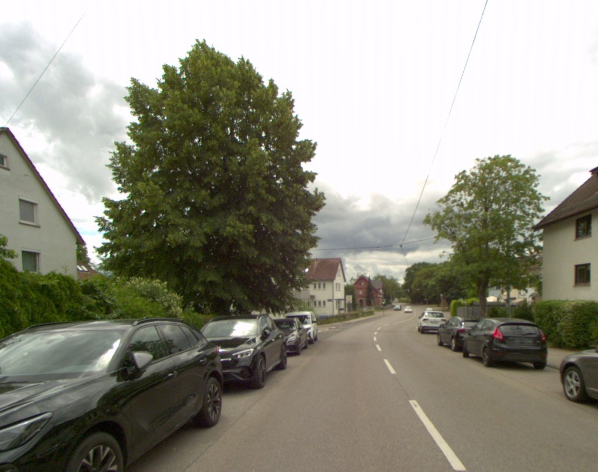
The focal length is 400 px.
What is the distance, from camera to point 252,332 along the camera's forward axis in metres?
10.3

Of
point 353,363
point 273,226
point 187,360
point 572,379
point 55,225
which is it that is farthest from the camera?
point 55,225

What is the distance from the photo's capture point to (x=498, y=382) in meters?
8.77

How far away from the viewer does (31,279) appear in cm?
922

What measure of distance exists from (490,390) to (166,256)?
19.0 meters

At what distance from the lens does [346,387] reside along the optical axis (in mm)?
8258

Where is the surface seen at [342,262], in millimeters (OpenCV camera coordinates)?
(8476, 5262, 74969)

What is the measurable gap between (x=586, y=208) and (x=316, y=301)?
5292cm

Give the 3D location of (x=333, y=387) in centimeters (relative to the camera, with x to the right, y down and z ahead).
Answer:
(78, 334, 830)

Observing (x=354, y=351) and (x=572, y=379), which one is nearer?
(x=572, y=379)

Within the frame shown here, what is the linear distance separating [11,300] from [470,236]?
24.1 metres

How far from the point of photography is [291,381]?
9.49 meters

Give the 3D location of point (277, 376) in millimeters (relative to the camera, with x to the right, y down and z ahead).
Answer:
(-593, 3884, 10603)

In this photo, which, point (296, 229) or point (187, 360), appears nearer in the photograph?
point (187, 360)

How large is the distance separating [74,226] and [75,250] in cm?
148

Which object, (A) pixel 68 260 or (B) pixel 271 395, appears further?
(A) pixel 68 260

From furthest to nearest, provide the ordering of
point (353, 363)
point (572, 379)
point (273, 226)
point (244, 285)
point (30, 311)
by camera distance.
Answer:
point (244, 285)
point (273, 226)
point (353, 363)
point (30, 311)
point (572, 379)

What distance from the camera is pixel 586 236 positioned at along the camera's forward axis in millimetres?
22278

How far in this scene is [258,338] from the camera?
10351 mm

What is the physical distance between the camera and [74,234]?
1074 inches

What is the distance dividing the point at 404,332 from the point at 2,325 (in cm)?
2547

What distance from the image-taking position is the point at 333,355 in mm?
14767

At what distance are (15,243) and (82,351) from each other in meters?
22.8
